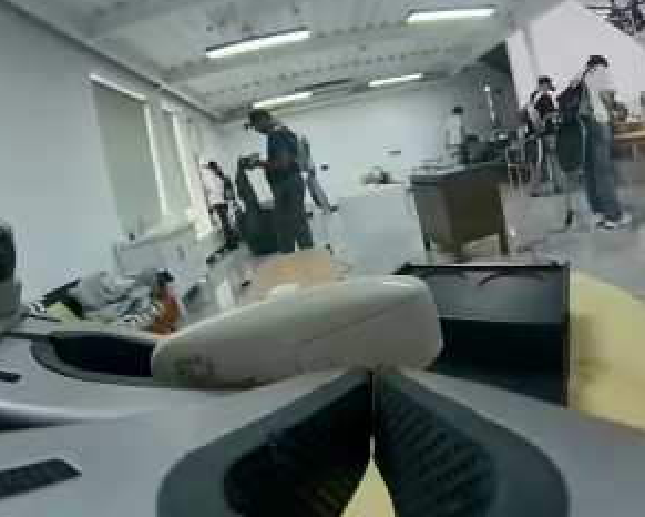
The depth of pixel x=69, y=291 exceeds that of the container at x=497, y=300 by 181.6 centimeters.
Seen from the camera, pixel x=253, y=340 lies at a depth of 12.0 centimeters.
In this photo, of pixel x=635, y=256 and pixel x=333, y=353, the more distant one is pixel x=635, y=256.
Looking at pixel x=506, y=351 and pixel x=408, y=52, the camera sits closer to pixel x=506, y=351.
